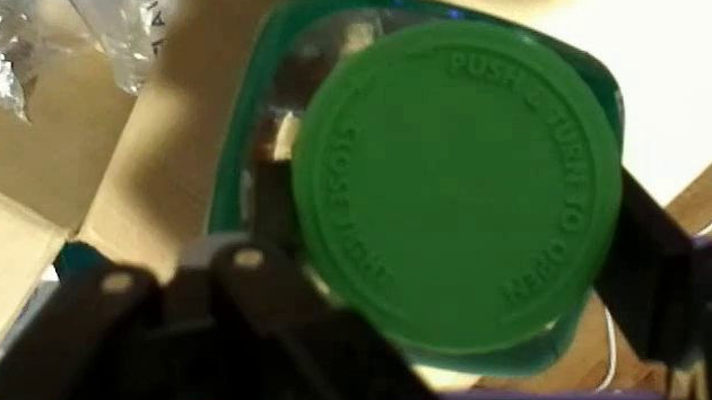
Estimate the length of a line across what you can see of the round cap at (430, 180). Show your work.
Actual size: about 5.6 cm
Edges: (300, 123), (604, 258)
Size in the image = sqrt((604 - 300)^2 + (258 - 123)^2) = 333 px
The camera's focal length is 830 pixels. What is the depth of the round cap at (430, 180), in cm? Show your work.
Distance from the camera = focal length * actual size / size in the image = 830 * 5.6 / 333 = 14.0 cm
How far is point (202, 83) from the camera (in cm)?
42.1
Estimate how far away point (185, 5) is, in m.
0.417
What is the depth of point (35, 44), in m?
0.569
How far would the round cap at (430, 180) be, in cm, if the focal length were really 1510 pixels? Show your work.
Distance from the camera = focal length * actual size / size in the image = 1510 * 5.6 / 333 = 25.4 cm
